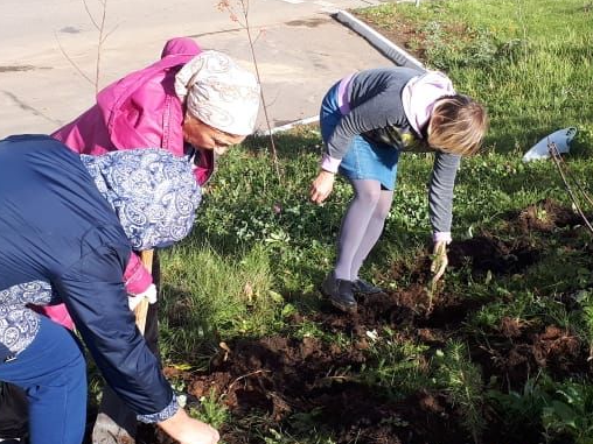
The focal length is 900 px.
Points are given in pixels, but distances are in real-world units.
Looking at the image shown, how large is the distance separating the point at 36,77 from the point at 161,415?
276 inches

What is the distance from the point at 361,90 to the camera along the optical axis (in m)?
4.10

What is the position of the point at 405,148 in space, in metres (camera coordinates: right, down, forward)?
(0.51, -0.34, 4.16)

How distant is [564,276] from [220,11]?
931cm

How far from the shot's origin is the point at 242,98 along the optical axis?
2.76 m

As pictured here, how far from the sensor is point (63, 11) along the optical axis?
12036 mm

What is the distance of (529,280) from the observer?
4360 mm

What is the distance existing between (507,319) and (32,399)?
2082 mm

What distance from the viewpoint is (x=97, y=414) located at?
329 cm

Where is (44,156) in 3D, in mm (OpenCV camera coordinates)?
(-608, -158, 2180)

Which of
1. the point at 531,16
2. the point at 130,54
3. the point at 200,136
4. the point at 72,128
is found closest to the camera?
the point at 200,136

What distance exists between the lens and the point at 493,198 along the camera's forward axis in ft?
18.5

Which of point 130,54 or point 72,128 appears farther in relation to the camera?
point 130,54

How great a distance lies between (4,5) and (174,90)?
32.8 ft

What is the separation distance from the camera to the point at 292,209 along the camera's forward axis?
18.0ft

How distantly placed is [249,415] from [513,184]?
3167 millimetres

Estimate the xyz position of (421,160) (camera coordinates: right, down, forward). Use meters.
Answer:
(0.92, -0.45, 6.59)

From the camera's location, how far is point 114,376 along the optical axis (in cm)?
239

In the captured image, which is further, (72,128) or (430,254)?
(430,254)

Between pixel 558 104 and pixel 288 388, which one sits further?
pixel 558 104

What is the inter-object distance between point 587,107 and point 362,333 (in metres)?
4.57

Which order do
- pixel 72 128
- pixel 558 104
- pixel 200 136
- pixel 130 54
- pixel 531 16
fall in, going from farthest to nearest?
pixel 531 16
pixel 130 54
pixel 558 104
pixel 72 128
pixel 200 136

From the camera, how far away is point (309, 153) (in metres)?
7.05
